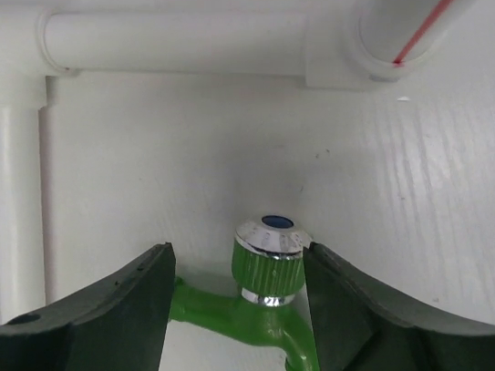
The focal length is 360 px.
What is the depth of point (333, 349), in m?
0.103
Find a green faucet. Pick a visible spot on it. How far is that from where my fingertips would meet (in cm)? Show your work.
Where the fingertips would meet: pixel (236, 247), depth ≈ 14.9 cm
Green faucet: pixel (260, 318), depth ≈ 17.3 cm
Forward = object depth − fingertip depth = 17.3 − 14.9 = 2.4 cm
Right of the fingertips ≈ 1.1 cm
Down from the fingertips ≈ 3.8 cm
Straight-line distance = √(forward² + right² + down²) = √(2.4² + 1.1² + 3.8²) = 4.6 cm
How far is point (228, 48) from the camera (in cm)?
17.4
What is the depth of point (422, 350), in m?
0.053
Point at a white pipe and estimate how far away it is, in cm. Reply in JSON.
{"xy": [13, 125], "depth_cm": 18.9}
